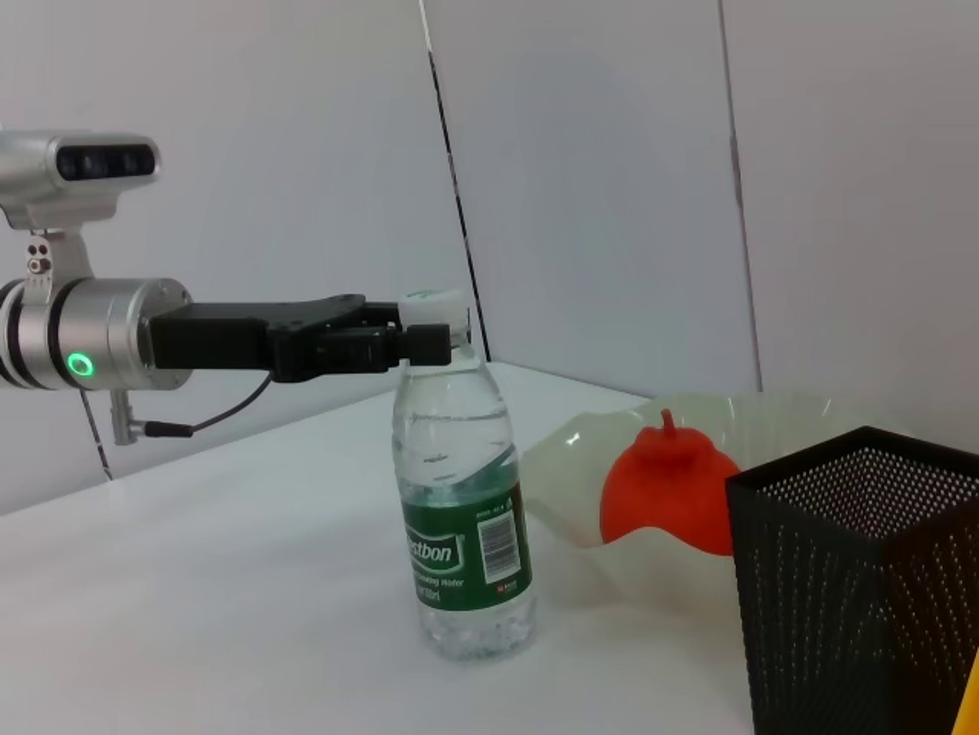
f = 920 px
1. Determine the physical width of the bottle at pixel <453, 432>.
around 5.8 centimeters
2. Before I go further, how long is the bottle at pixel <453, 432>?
around 18.0 centimeters
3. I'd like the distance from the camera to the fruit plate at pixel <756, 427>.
around 58.8 centimeters
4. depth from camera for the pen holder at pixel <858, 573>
around 28.8 centimeters
